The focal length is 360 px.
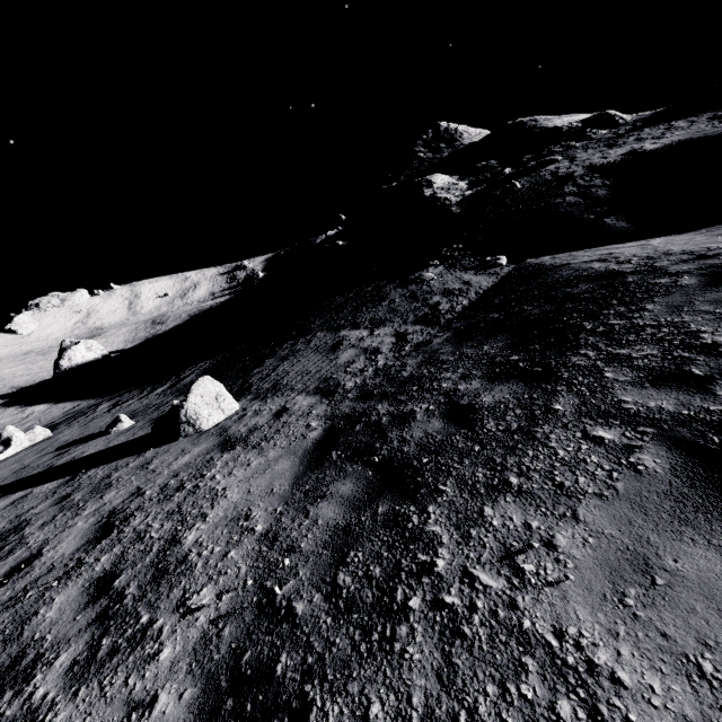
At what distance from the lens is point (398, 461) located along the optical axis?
3.82 m

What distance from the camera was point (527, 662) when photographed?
1.73 m

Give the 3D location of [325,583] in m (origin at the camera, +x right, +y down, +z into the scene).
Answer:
(-0.26, 1.64, 2.66)

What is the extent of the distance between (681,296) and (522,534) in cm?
451

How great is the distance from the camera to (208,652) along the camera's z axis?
8.29ft

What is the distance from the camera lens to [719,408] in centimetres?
278

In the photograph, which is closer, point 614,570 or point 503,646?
point 503,646

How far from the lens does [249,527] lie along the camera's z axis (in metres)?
3.78

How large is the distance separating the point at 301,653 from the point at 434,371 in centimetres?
445

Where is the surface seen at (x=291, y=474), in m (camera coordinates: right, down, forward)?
(-0.88, 1.44, 4.59)

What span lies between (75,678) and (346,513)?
2291 mm

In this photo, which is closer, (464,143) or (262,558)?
(262,558)

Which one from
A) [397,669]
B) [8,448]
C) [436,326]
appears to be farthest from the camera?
[8,448]

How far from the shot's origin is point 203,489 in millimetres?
4969

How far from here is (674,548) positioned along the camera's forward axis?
197 centimetres

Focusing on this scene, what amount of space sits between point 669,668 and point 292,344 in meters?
12.7

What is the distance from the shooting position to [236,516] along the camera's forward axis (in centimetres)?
407

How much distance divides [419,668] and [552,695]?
24.3 inches

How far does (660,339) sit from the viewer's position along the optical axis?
4.00 metres

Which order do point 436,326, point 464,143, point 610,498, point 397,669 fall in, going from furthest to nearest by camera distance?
point 464,143
point 436,326
point 610,498
point 397,669

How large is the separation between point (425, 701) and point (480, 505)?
4.21ft

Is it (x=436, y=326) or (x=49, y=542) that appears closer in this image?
(x=49, y=542)

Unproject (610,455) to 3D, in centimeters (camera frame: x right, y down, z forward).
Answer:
(189, 71, 274)
